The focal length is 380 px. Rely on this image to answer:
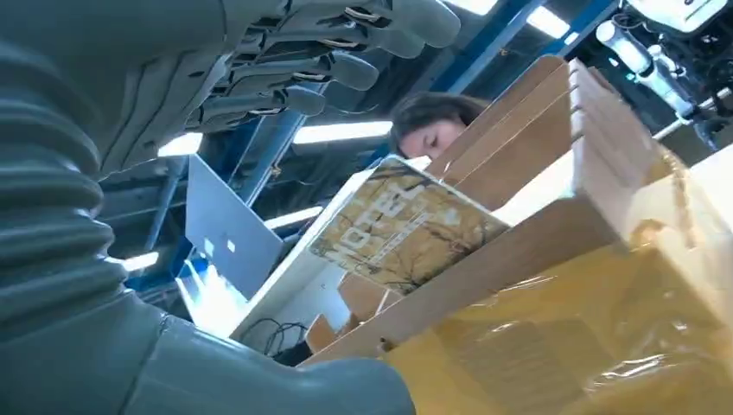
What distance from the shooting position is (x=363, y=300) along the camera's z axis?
0.253 meters

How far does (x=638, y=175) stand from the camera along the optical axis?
12.4cm

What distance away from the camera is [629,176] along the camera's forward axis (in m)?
0.116

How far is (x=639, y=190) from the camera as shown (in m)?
0.114

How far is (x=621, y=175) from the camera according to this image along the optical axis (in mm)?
112
